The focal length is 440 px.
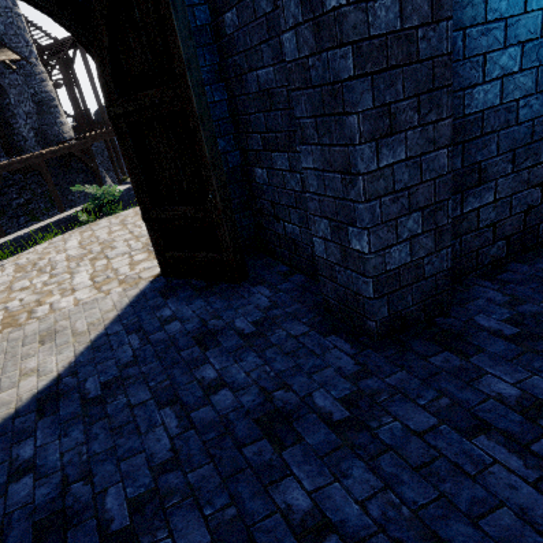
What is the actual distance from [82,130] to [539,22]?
35060 mm

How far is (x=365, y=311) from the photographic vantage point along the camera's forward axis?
138 inches

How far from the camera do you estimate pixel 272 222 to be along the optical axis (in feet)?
17.6

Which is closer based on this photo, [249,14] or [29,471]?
[29,471]

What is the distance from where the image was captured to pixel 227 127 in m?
5.47

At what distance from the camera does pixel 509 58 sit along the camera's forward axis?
374 centimetres

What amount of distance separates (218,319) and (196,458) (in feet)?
6.31

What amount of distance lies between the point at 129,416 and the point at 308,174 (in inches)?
93.4

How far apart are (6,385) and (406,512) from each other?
379 cm

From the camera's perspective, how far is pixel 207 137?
180 inches

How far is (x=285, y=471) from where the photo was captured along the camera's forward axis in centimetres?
245

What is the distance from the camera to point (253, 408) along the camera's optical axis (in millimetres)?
3029

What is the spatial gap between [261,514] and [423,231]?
7.60 ft

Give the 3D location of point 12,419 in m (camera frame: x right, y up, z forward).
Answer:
(-2.20, -1.26, 3.44)

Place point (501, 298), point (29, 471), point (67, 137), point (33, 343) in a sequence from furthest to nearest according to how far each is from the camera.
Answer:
1. point (67, 137)
2. point (33, 343)
3. point (501, 298)
4. point (29, 471)

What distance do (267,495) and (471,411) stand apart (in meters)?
1.34

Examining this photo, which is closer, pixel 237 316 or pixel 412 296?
pixel 412 296

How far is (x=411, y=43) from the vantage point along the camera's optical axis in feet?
9.71

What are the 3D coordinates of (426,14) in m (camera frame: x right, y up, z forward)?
(0.92, 1.52, 2.96)

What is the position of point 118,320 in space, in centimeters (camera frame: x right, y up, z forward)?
(-178, -59, 490)

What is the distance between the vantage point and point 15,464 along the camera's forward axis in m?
2.90

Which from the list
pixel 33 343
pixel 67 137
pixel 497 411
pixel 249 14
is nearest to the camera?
pixel 497 411

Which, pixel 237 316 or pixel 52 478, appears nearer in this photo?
pixel 52 478
